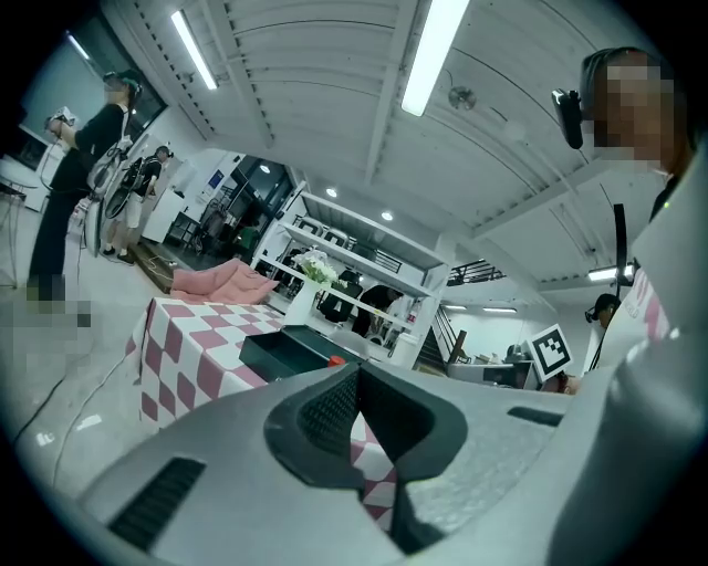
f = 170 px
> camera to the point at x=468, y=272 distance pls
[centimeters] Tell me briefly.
In camera coordinates, the point at x=468, y=272 has a depth of 564.0 centimeters.
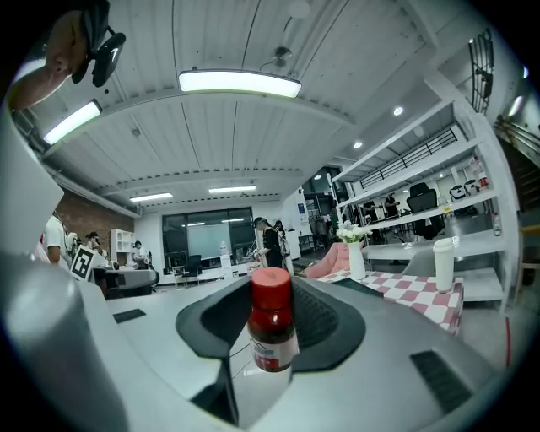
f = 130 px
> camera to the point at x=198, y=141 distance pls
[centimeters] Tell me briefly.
In camera coordinates, the point at x=198, y=141 has a depth of 186.6 centimeters.
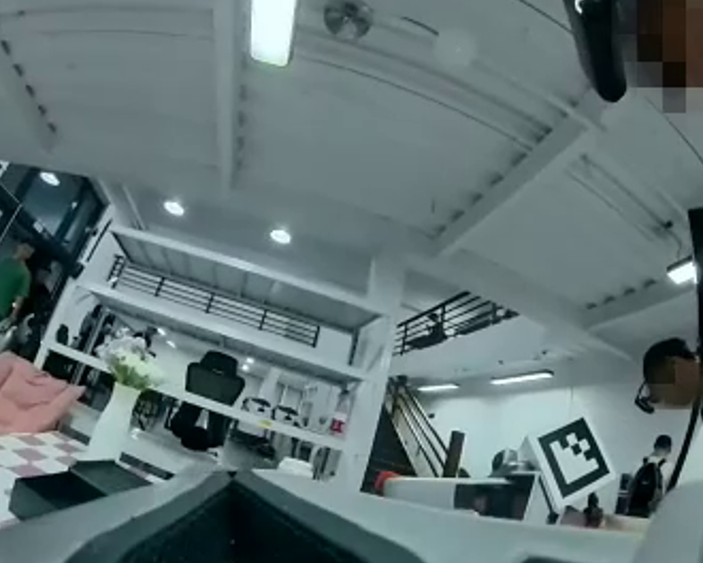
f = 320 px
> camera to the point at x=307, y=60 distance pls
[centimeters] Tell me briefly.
In camera coordinates, the point at x=307, y=60 has a depth of 174.8 centimeters.
